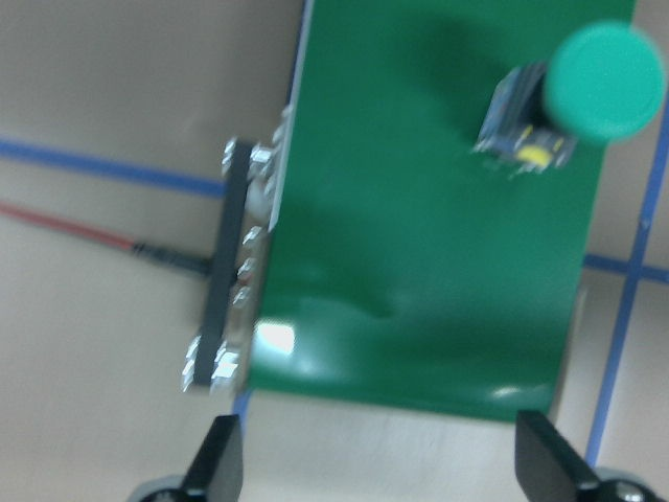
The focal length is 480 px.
I'd like to know which is nearer the camera: the surface at column 605, row 451 or the surface at column 467, row 400.
Should be the surface at column 467, row 400.
Which is nearest the camera out of the surface at column 161, row 121 and the surface at column 468, row 454?
The surface at column 161, row 121 is nearer the lens.
How far is the surface at column 421, row 290 from where the picture was taken?
The surface at column 421, row 290 sits about 22.7 cm away.
Does the surface at column 209, row 317 fall at a range of less than 50 cm from the camera?
Yes.
How far away from the viewer does the surface at column 505, row 396 sit?
23.7 cm or so.
